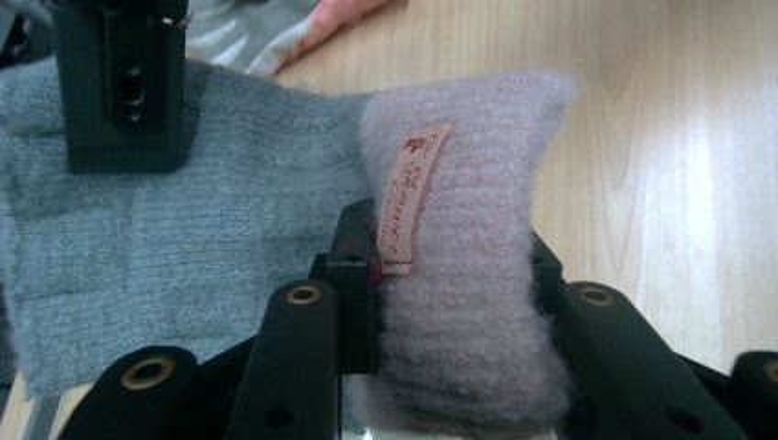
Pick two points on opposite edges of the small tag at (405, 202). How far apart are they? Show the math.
Physical size ~ 3.4 cm
Edges: (386, 274), (426, 127)
Size in the image = sqrt((426 - 386)**2 + (274 - 127)**2) = 152 px
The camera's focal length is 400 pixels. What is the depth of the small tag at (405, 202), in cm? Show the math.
Distance from the camera = focal length * physical size / size in the image = 400 * 3.4 / 152 = 8.9 cm
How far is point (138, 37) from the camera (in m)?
0.099
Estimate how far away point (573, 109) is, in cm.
25.4
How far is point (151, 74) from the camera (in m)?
0.103
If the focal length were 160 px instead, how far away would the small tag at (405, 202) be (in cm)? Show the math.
Distance from the camera = focal length * physical size / size in the image = 160 * 3.4 / 152 = 3.6 cm
